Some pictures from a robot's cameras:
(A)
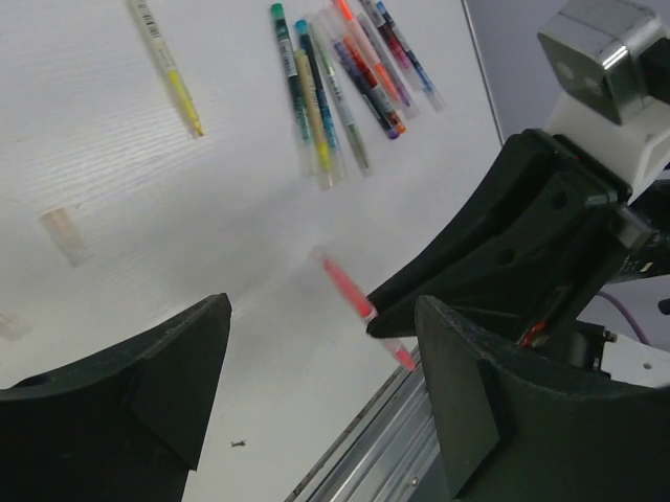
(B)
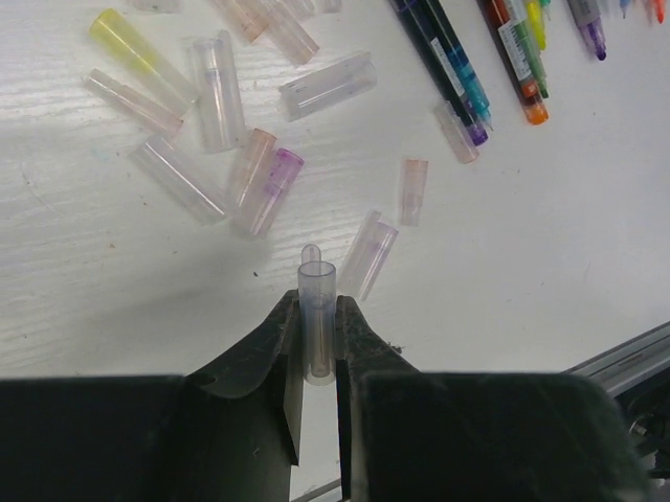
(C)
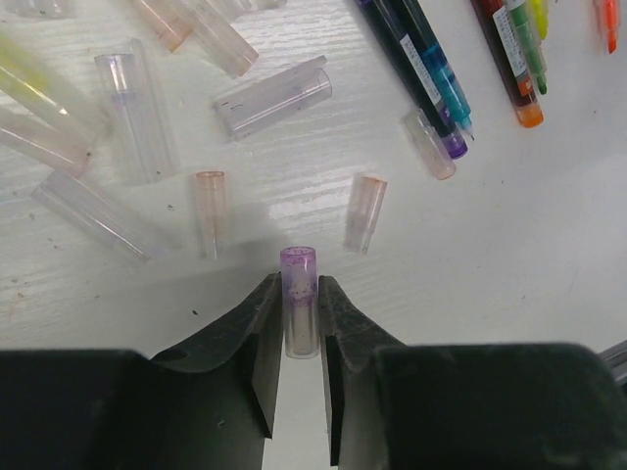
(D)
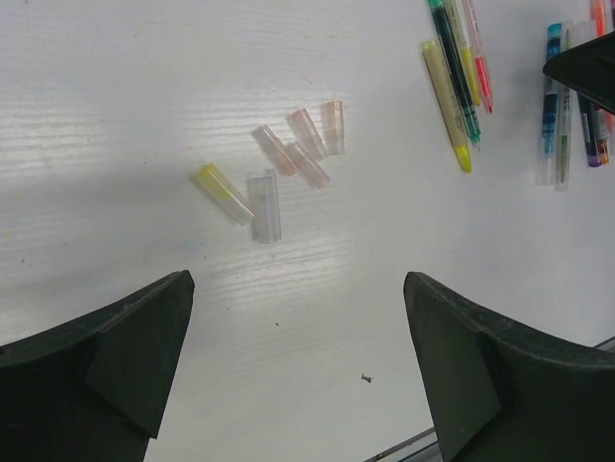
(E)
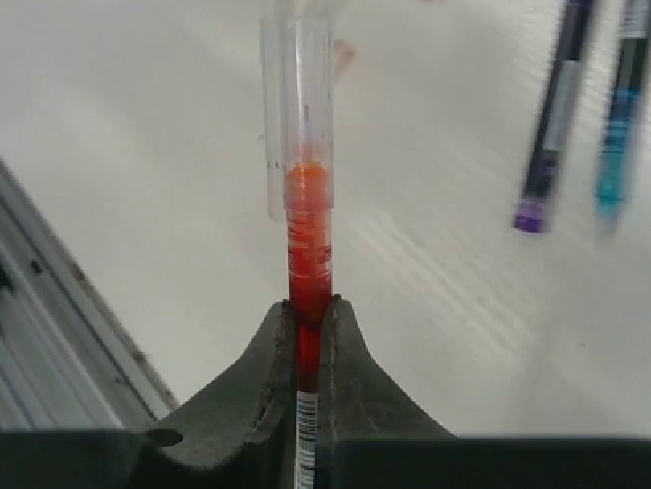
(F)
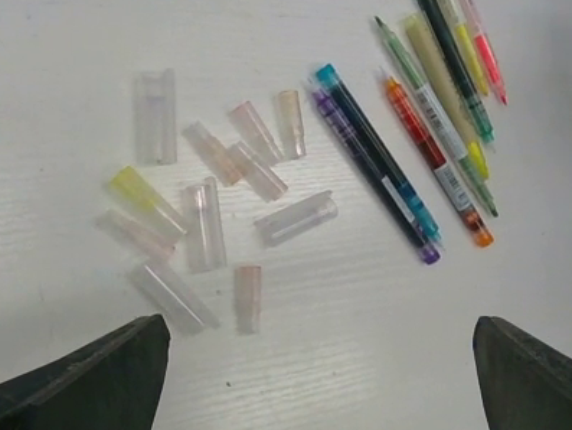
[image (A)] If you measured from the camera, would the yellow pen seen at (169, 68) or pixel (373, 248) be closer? Comparing how far the yellow pen seen at (169, 68) and pixel (373, 248) are from the camera, the nearer is the yellow pen seen at (169, 68).
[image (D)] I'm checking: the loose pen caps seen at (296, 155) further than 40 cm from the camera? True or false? false
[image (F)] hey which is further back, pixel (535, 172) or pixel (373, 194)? Between pixel (535, 172) and pixel (373, 194), the more distant from the lens is pixel (535, 172).
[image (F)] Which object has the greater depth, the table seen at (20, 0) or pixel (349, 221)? Between the table seen at (20, 0) and pixel (349, 221), the one lying at greater depth is pixel (349, 221).
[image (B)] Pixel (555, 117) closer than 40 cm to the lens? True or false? true
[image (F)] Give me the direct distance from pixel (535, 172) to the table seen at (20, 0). The straight-line distance between pixel (535, 172) and the table seen at (20, 0) is 29.7 cm.
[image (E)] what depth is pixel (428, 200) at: The scene depth at pixel (428, 200) is 23.9 cm.
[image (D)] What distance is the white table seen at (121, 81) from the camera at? The depth of the white table seen at (121, 81) is 19.5 cm.
